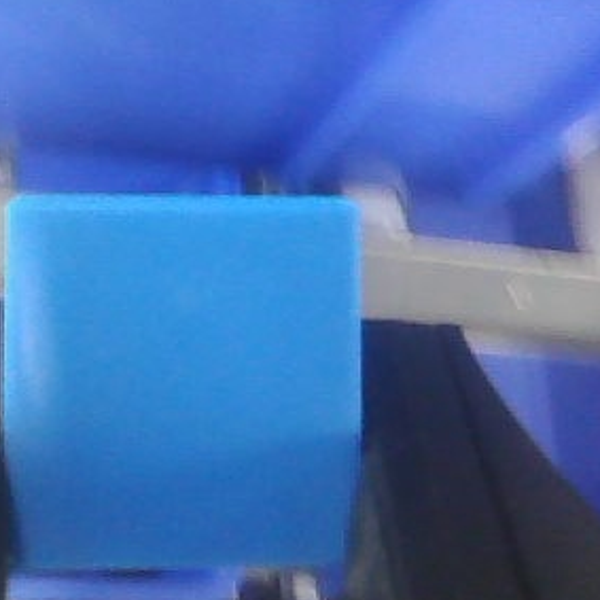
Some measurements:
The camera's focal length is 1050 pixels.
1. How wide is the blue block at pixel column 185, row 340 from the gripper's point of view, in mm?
Around 33 mm across.
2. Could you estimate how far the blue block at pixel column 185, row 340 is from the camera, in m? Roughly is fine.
About 0.10 m from the camera.
